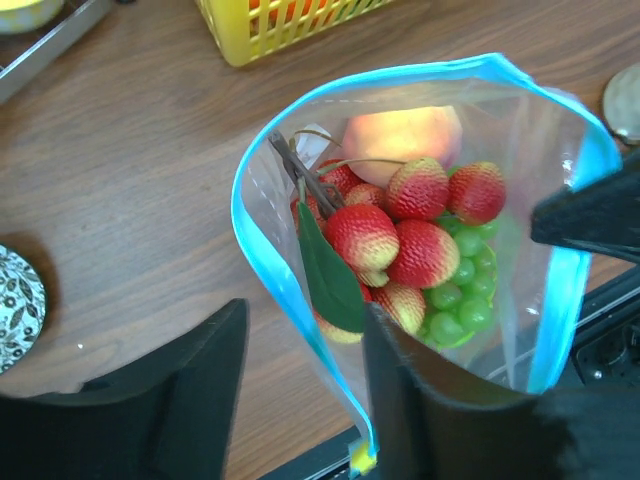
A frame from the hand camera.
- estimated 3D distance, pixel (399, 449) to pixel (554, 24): 52.0 cm
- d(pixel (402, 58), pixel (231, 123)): 18.9 cm
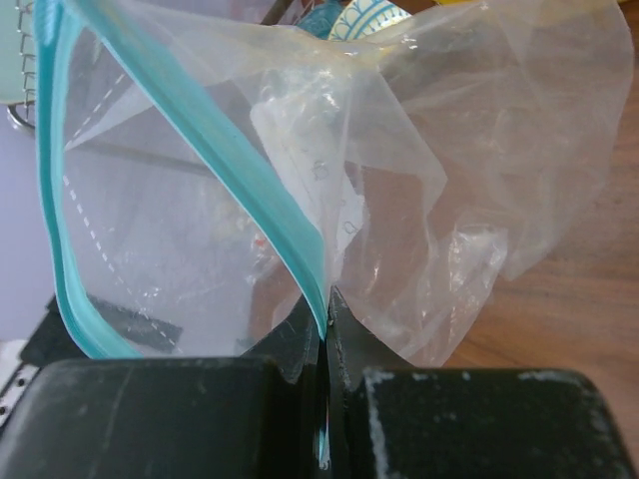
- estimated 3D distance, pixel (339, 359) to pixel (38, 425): 5.7 cm
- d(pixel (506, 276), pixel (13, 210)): 71.4 cm
